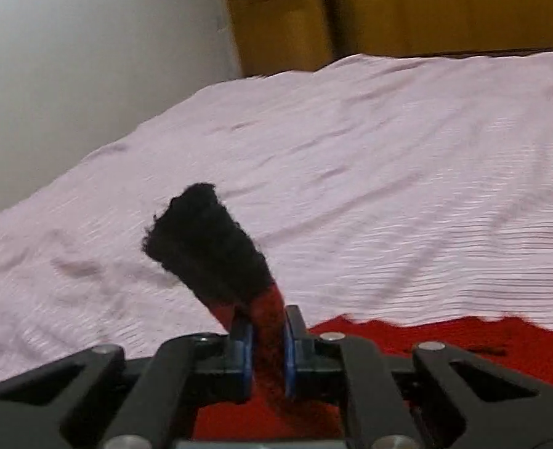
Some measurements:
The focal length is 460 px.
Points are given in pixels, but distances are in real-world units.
Question: Distance of point <457, 311> relative to point <246, 290>? No need to be exact. Don't use digits.
Answer: thirty-two centimetres

Question: Please tell me the depth of point <246, 290> as seen from the camera. No need to be exact. Don't use digits.
Answer: eleven centimetres

Question: depth of point <502, 179>
No need to be exact. Don't use digits.
Answer: fifty-four centimetres

Question: How far are point <477, 310> and point <345, 155> from each other? No need to be exact. Don't use digits.
Answer: forty-three centimetres

